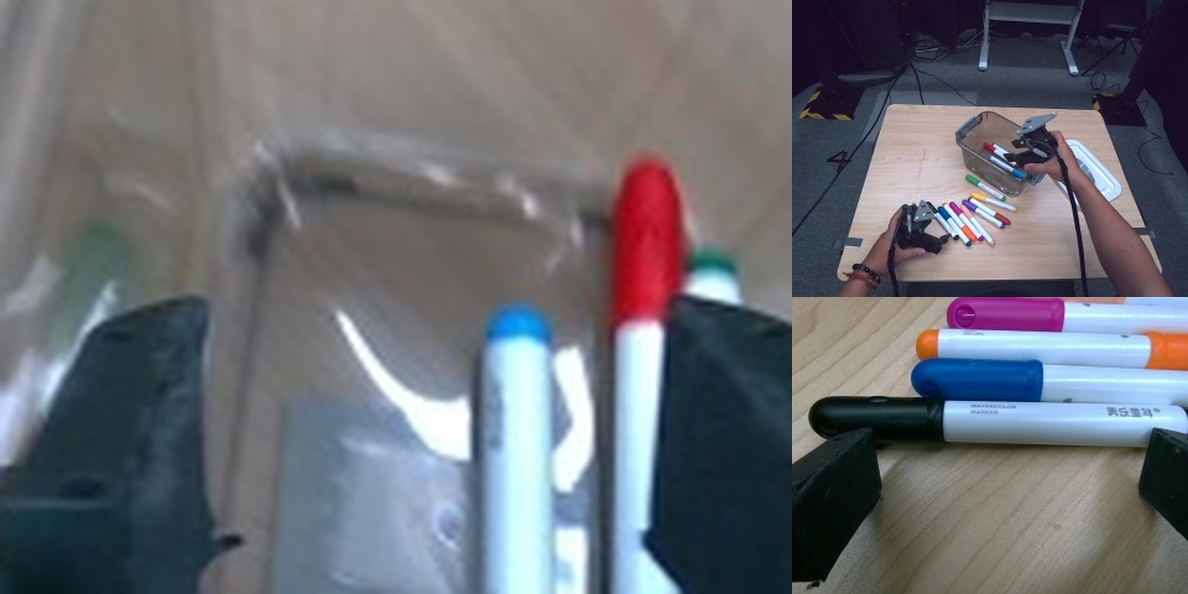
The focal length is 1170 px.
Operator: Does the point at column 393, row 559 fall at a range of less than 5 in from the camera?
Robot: no
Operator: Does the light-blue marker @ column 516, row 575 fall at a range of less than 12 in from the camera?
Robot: yes
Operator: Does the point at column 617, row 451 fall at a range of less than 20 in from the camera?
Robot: yes
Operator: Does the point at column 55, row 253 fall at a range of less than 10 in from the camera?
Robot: yes
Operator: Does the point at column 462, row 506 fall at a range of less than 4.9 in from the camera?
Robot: no
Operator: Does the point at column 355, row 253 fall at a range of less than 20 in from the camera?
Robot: yes
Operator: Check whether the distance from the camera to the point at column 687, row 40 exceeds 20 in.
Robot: no
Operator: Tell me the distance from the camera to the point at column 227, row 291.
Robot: 10.8 in or so.
